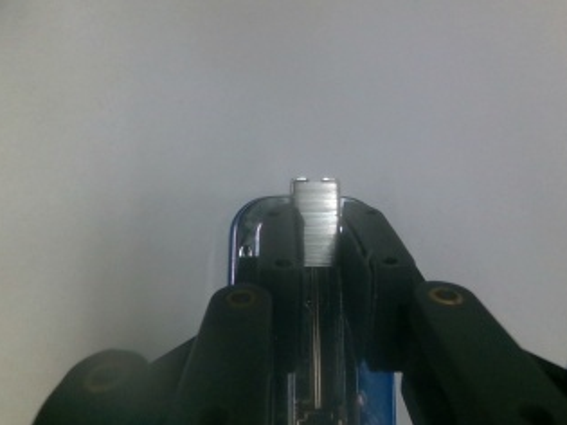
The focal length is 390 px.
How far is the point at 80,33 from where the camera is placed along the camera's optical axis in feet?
0.611

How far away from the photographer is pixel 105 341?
13.9cm

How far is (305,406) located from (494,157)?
0.129 m

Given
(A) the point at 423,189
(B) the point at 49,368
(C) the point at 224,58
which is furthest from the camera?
(C) the point at 224,58

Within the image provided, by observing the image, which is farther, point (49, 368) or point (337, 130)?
point (337, 130)

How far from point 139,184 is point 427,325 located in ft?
0.427

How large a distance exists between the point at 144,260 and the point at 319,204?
79 millimetres

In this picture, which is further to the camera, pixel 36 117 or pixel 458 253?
pixel 36 117

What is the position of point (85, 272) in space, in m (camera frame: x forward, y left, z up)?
(0.147, 0.075, -0.023)

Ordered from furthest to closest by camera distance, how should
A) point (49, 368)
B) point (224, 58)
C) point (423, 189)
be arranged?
point (224, 58), point (423, 189), point (49, 368)

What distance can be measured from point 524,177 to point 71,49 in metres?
0.210

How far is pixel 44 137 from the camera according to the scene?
6.57 inches

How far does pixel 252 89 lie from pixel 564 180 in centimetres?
13.6

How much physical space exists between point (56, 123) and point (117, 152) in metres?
0.032

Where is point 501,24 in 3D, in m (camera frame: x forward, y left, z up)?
(0.187, -0.105, 0.091)

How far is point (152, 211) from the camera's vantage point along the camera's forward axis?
0.155m

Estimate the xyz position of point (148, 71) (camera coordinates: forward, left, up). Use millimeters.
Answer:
(178, 62, 65)

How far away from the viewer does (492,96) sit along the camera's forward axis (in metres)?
0.173

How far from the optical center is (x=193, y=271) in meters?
0.147

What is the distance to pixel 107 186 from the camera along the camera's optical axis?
159 millimetres

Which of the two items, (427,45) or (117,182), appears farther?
(427,45)

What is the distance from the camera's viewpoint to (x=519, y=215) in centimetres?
15.4

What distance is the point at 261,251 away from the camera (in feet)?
0.271
